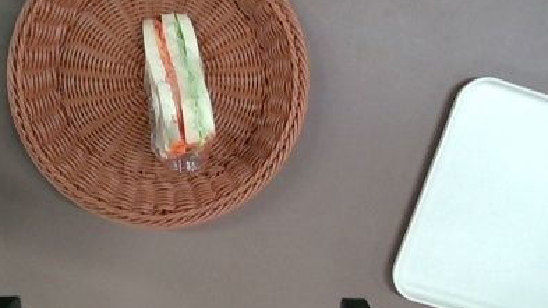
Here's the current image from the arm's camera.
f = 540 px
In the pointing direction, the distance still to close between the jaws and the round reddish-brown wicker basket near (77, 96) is 415 millimeters.
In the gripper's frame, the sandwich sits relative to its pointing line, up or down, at 54 millimeters up.
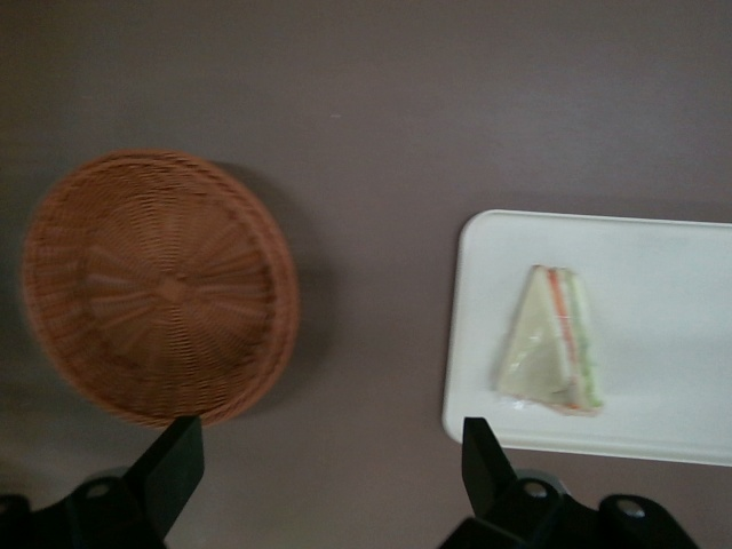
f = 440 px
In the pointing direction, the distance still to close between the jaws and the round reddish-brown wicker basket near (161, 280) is 326 millimeters.
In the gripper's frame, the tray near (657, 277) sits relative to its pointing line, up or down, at 6 millimeters up.
